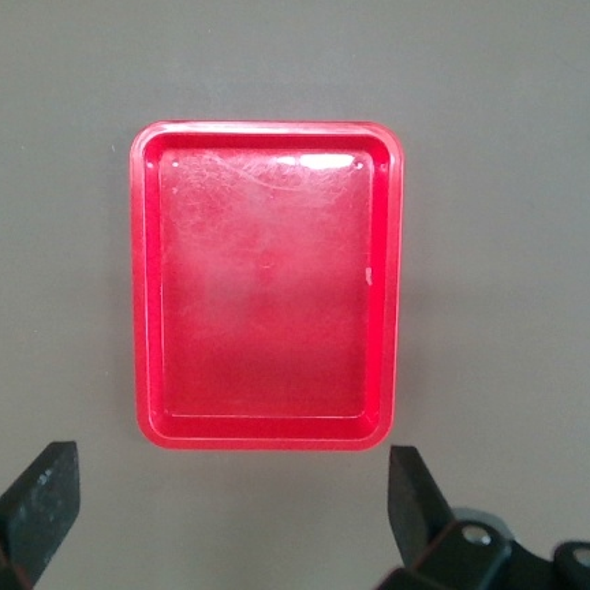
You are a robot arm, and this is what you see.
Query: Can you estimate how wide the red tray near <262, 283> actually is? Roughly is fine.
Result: roughly 10 inches
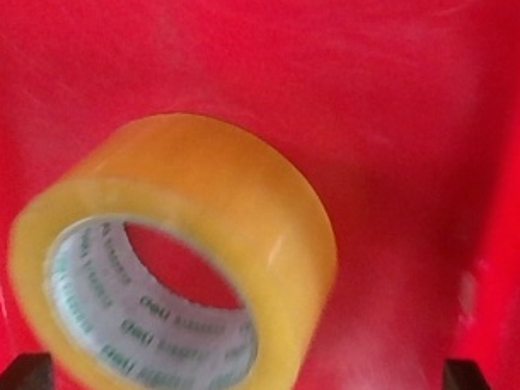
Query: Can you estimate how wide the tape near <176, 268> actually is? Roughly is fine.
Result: roughly 4 inches
